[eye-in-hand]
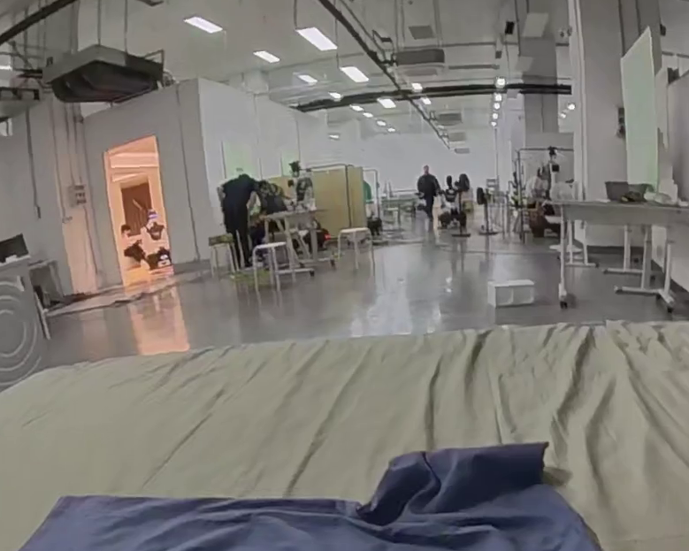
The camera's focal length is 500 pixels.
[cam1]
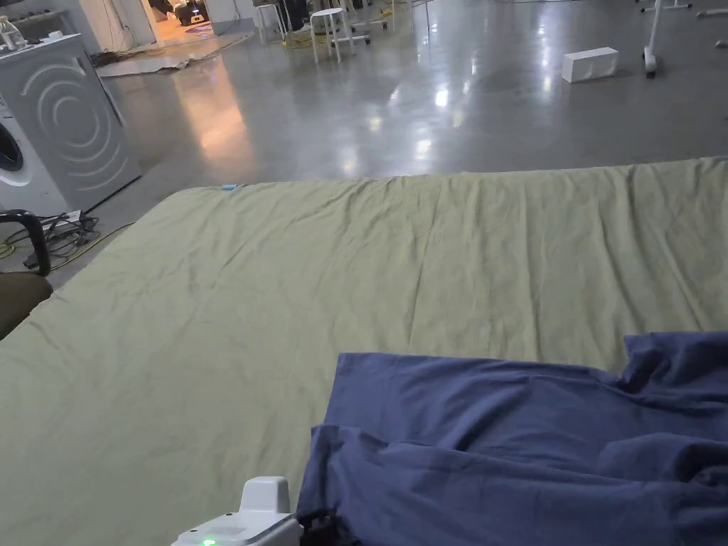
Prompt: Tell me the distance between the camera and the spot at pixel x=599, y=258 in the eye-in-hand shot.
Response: 5.16m

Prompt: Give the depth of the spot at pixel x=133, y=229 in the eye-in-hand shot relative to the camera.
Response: 7.90m

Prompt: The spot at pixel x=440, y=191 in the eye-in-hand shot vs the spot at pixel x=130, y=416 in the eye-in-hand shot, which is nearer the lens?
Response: The spot at pixel x=130, y=416 in the eye-in-hand shot

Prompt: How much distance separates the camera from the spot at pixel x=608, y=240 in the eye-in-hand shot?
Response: 5.24m

